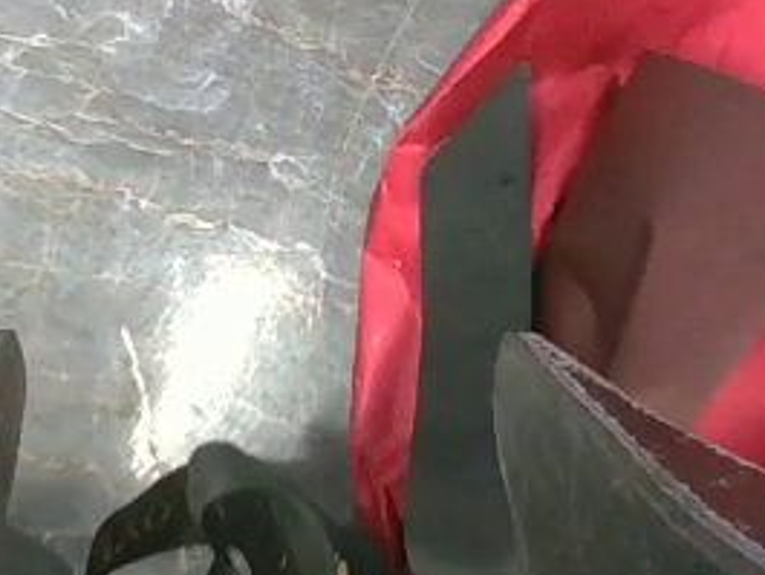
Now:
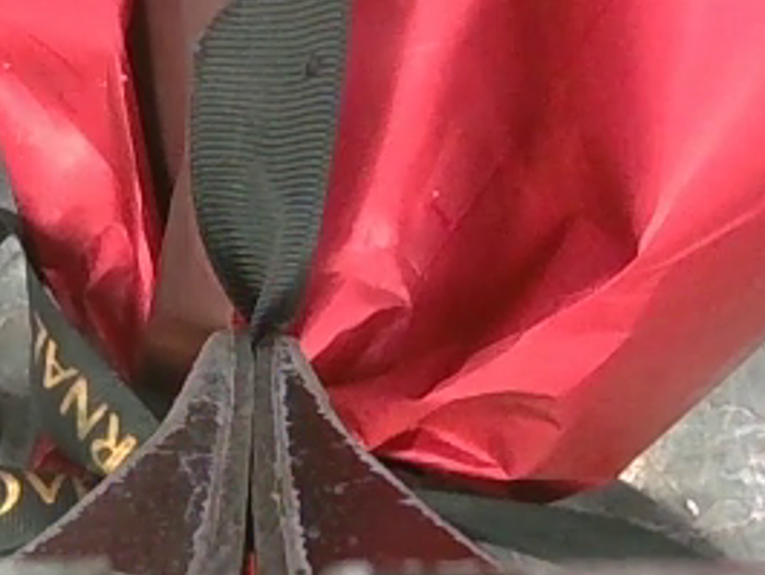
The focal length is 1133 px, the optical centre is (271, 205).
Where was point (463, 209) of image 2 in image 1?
out of view
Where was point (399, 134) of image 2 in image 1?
out of view
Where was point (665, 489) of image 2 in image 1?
out of view
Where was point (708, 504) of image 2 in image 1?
out of view
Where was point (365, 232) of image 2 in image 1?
out of view
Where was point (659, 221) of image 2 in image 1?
out of view
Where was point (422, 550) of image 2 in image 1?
on the gripper
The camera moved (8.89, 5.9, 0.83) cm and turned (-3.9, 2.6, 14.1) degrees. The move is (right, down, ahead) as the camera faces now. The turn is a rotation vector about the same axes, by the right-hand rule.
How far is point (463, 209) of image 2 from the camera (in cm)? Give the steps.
Same point in image 1: out of view, so can't triangulate
Estimated depth ≈ 22.6 cm
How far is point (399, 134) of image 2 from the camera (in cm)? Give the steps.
Same point in image 1: out of view, so can't triangulate
Estimated depth ≈ 21.9 cm
